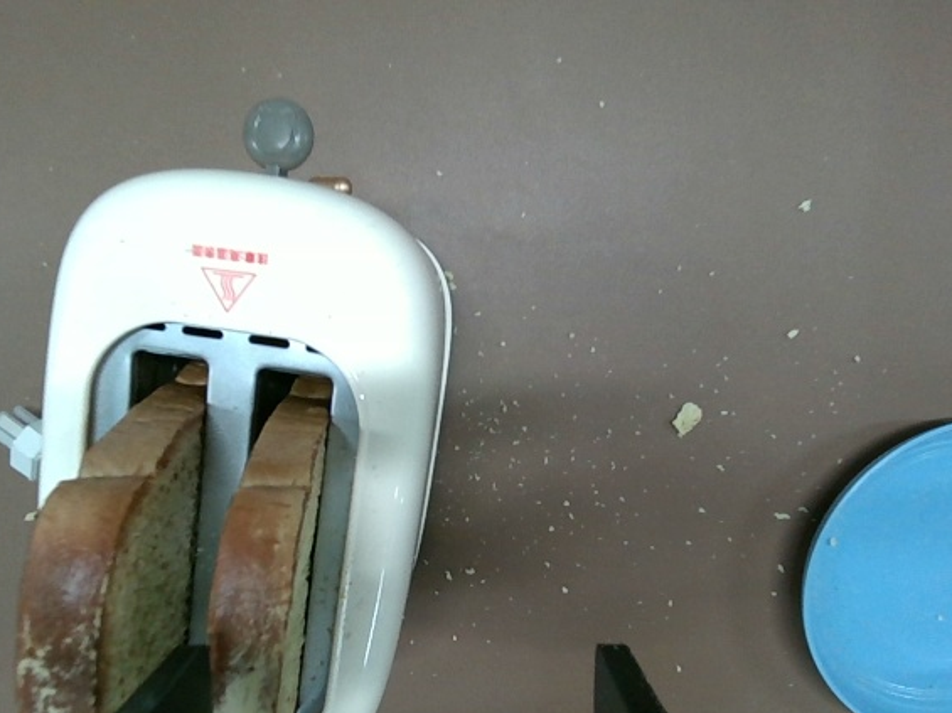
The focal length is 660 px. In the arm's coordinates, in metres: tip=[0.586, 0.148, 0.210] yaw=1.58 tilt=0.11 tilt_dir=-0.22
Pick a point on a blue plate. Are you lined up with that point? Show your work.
Blue plate: at (890, 582)
Going straight down, the gripper lands at: (421, 550)
Error right in the picture: about 0.266 m
Error up in the picture: about -0.083 m
Picture right, in the arm's axes = (cos(yaw), sin(yaw)) = (cos(1.58), sin(1.58)) = (-0.009, 1.000)
Picture up, in the arm's axes = (-sin(yaw), cos(yaw)) = (-1.000, -0.009)
Move = error right * picture right + error up * picture up = 0.266 * (-0.009, 1.000) + (-0.083) * (-1.000, -0.009) = (0.081, 0.267) m
Target = tip + move = (0.586, 0.148) + (0.081, 0.267) = (0.667, 0.415) m
Length of the move = sqrt(0.081^2 + 0.267^2) = 0.279 m
Lined up (within 0.02 m)? 0.279 >= 0.02, so no
